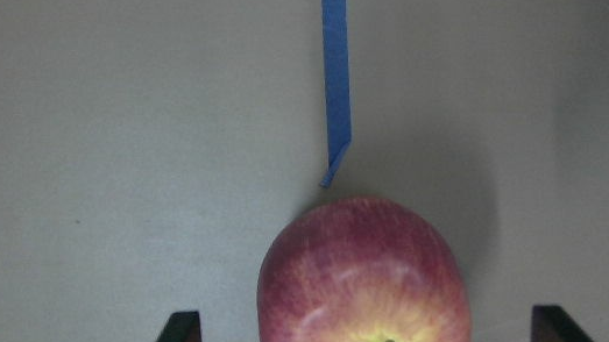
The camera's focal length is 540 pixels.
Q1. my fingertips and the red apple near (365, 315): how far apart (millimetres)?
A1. 9 millimetres.

